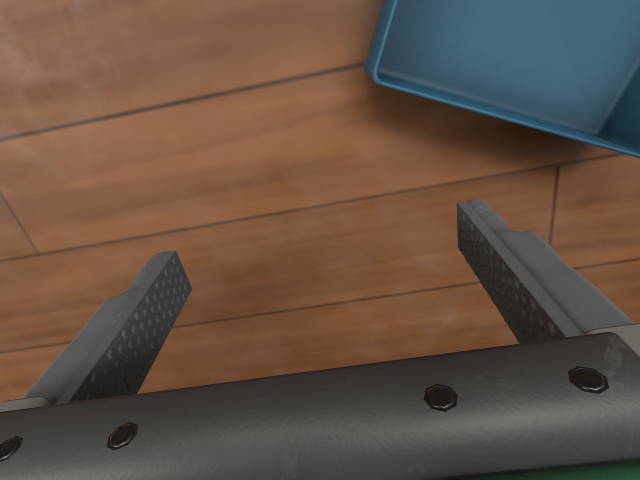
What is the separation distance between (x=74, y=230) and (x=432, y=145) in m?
0.37

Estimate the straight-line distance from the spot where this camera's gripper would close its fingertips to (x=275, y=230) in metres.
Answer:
0.24

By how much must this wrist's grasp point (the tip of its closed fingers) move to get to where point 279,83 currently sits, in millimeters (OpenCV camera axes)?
(-33, -137, 171)

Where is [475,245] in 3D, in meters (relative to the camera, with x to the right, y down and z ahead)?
(0.052, 0.002, 0.128)

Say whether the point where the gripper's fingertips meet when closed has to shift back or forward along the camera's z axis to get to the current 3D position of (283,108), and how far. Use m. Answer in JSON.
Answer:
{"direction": "forward", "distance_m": 0.180}

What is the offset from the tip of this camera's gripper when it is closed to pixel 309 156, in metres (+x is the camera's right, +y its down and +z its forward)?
(-0.008, -0.081, 0.201)

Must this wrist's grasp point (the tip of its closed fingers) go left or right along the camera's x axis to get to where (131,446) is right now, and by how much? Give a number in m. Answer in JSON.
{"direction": "left", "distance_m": 0.028}

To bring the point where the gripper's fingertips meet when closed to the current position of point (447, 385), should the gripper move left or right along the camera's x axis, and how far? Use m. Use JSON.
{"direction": "right", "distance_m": 0.021}

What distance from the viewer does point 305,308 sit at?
0.44 meters

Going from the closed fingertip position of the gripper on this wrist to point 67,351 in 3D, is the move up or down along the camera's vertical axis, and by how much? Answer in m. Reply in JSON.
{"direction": "down", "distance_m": 0.028}

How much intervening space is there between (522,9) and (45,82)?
1.295ft

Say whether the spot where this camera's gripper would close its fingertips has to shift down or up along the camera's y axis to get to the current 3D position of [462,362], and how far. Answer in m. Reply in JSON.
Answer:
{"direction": "down", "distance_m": 0.016}

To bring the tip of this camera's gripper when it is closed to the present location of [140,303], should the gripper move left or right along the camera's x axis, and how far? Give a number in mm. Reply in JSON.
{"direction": "left", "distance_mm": 57}

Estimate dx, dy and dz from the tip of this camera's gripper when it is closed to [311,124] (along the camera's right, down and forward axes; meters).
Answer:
(-0.006, -0.107, 0.187)

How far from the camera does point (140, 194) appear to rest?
37.3 cm

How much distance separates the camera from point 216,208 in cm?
37.9

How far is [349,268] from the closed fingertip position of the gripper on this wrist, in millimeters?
262

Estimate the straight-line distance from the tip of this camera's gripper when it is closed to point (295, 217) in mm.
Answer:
233

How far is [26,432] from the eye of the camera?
65mm

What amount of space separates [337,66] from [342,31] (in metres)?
0.03
